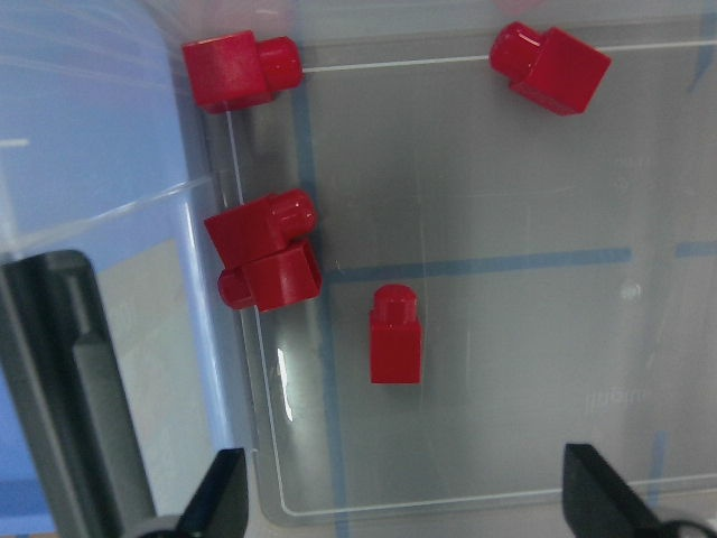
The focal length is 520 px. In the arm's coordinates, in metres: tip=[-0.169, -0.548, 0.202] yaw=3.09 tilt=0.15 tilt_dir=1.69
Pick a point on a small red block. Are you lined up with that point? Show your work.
Small red block: pixel (394, 322)
Going straight down, the gripper lands at: (373, 289)
Gap right in the image ≈ 0.013 m
Gap up in the image ≈ -0.016 m
Image right, in the arm's axes = (cos(yaw), sin(yaw)) = (cos(3.09), sin(3.09)) = (-0.999, 0.052)
Image up, in the arm's axes = (-sin(yaw), cos(yaw)) = (-0.052, -0.999)
Move = gap right × image right + gap up × image up = 0.013 × (-0.999, 0.052) + (-0.016) × (-0.052, -0.999) = (-0.012, 0.017) m
New position = tip + move = (-0.169, -0.548) + (-0.012, 0.017) = (-0.181, -0.531) m
Length of the move = √((-0.012)² + 0.017²) = 0.021 m
Lined up (within 0.02 m)? 0.021 ≥ 0.02, so no
